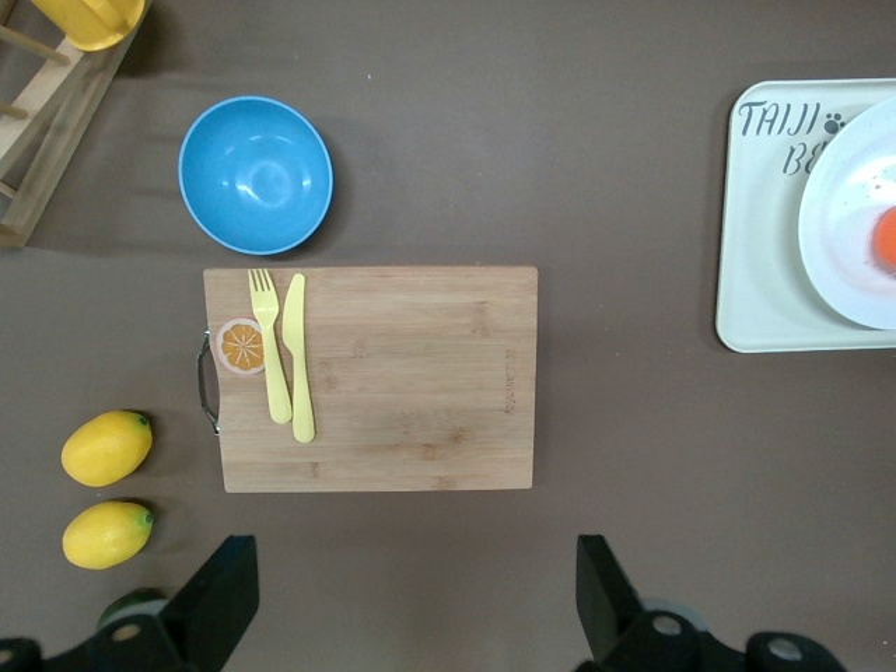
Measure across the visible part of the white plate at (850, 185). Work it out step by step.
Physical span ~ 18.9 cm
Edge pixels: (846, 126), (846, 317)
Span in the image = 317 - 126 = 191 px
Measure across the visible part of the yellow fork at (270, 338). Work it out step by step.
Physical span ~ 15.7 cm
Edge pixels: (259, 269), (285, 423)
Span in the image = sqrt((285 - 259)**2 + (423 - 269)**2) = 156 px
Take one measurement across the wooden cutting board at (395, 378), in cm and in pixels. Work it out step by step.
Physical span ~ 32.1 cm
Edge pixels: (219, 380), (534, 377)
Span in the image = sqrt((534 - 219)**2 + (380 - 377)**2) = 315 px
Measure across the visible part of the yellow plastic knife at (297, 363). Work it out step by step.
Physical span ~ 16.6 cm
Edge pixels: (292, 280), (302, 441)
Span in the image = sqrt((302 - 292)**2 + (441 - 280)**2) = 161 px
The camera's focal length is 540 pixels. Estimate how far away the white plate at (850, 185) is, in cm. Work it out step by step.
Distance = focal length * physical span / span in the image = 540 * 18.9 / 191 = 53.4 cm
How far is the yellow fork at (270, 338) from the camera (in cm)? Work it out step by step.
Distance = focal length * physical span / span in the image = 540 * 15.7 / 156 = 54.3 cm
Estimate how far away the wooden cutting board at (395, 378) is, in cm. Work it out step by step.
Distance = focal length * physical span / span in the image = 540 * 32.1 / 315 = 55.0 cm
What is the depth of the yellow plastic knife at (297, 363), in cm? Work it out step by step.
Distance = focal length * physical span / span in the image = 540 * 16.6 / 161 = 55.7 cm
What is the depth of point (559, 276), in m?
0.553
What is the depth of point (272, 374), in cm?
54.5
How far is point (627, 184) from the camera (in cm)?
53.6
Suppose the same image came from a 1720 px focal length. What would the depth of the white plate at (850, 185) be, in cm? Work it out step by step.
Distance = focal length * physical span / span in the image = 1720 * 18.9 / 191 = 170.2 cm
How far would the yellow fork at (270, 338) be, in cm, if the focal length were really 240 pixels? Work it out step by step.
Distance = focal length * physical span / span in the image = 240 * 15.7 / 156 = 24.2 cm
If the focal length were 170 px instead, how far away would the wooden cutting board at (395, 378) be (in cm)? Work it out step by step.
Distance = focal length * physical span / span in the image = 170 * 32.1 / 315 = 17.3 cm
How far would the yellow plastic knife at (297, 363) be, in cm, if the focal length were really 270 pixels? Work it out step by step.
Distance = focal length * physical span / span in the image = 270 * 16.6 / 161 = 27.8 cm
